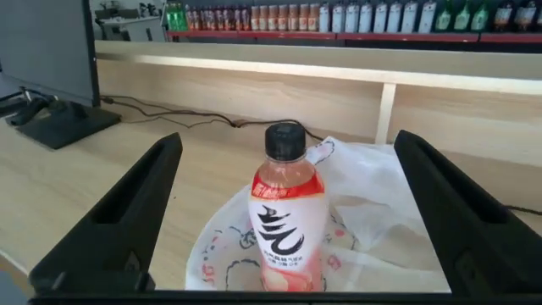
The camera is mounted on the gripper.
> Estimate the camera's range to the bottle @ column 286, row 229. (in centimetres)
About 17.5 cm.
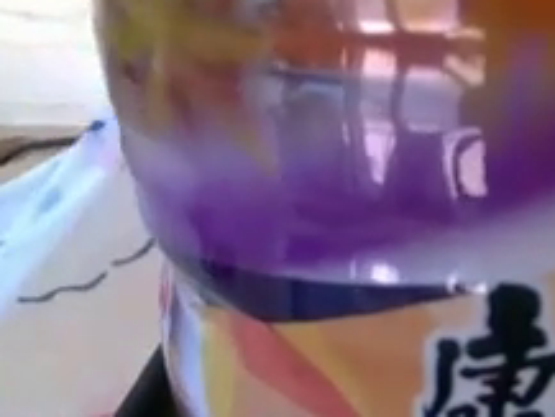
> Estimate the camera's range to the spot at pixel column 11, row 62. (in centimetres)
About 50.5 cm.
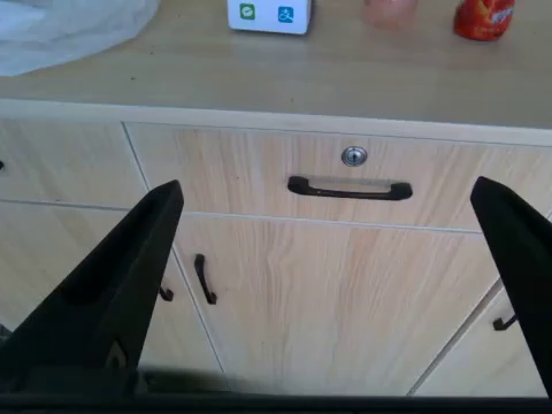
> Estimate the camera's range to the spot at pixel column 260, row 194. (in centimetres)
About 39.7 cm.
